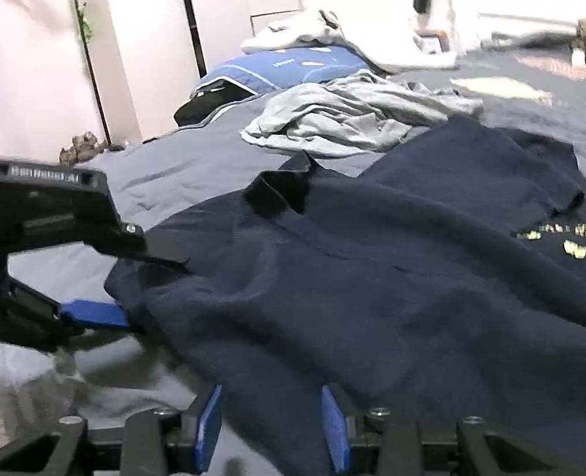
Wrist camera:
Input: Which is the more faraway one, point (102, 464) or point (470, 202)?
Output: point (470, 202)
Input: Need depth of point (371, 331) from the camera. (Unit: metres) Number only.
Output: 0.207
Input: Tell me whether point (181, 395) is closer to the camera than point (535, 71).
Output: Yes.
Input: Could you work out the distance between point (535, 71) and point (181, 301)? (Unit: metres) Number only.
Output: 1.202
Input: Point (227, 181) is it farther from camera than point (181, 301)?
Output: Yes.
Input: Could you work out the distance between point (181, 395) and point (470, 202)? (Unit: metres) Number only.
Output: 0.229
Input: Could you tell me how far apart point (227, 181) and point (371, 331) really are? (Unit: metres) Number only.
Output: 0.292
